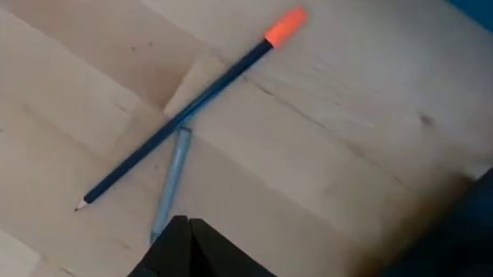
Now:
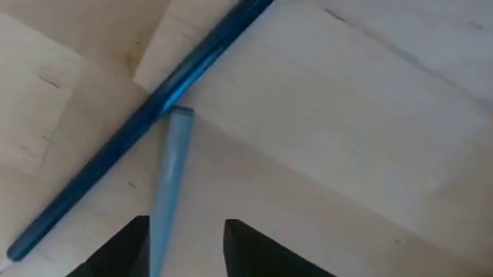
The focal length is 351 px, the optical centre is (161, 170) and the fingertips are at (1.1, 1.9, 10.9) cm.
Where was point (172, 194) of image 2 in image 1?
[177, 173]
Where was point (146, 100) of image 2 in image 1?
[169, 122]
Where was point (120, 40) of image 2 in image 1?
[158, 92]
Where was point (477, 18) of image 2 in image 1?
[337, 99]
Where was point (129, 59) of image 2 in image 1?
[161, 102]
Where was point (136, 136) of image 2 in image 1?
[162, 139]
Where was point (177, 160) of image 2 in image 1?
[182, 155]
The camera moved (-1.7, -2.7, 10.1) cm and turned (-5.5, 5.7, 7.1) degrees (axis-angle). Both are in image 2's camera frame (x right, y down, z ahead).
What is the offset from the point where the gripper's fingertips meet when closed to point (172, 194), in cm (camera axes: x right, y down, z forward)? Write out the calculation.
Match in image 1: (177, 173)
Lens distortion: small
Without the rotation = (177, 173) rotated by (5.5, -5.7, -7.1) degrees = (140, 139)
Disparity in y = 139 − 194 = -55 px
Pixels from centre = 139 − 170 = -31 px
Depth = (focal length × move down − pixels from centre × move ahead) ÷ disparity = (351 × (-2.7) − (-31) × 10.1) ÷ (-55) = (-947.7 − (-313.1)) ÷ (-55) = -634.6 ÷ (-55) = 11.5 cm
Right of the camera = (x − centre x) × depth ÷ focal length = (172 − 161) × 11.5 ÷ 351 = 0.4 cm
Down from the camera = (y − centre y) × depth ÷ focal length = (194 − 170) × 11.5 ÷ 351 = 0.8 cm
From the fingertips = (right, down, depth) − fingertips = (0.4, 0.8, 11.5) − (1.1, 1.9, 10.9) = (-0.7, -1.1, 0.6) cm
Would the fingertips close on that exact spot? maybe
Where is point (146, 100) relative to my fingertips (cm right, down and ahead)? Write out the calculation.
Match in image 1: (169, 122)
Lens distortion: small, but the parallax is too slight for a reliable depth
Depth by eye ≈ 11.0 cm
Right of the camera = (x − centre x) × depth ÷ focal length = (146 − 161) × 11.0 ÷ 351 = -0.5 cm
Down from the camera = (y − centre y) × depth ÷ focal length = (100 − 170) × 11.0 ÷ 351 = -2.2 cm
From the fingertips = (right, down, depth) − fingertips = (-0.5, -2.2, 11.0) − (1.1, 1.9, 10.9) = (-1.6, -4.1, 0.1) cm
Would the fingertips close on that exact spot? no
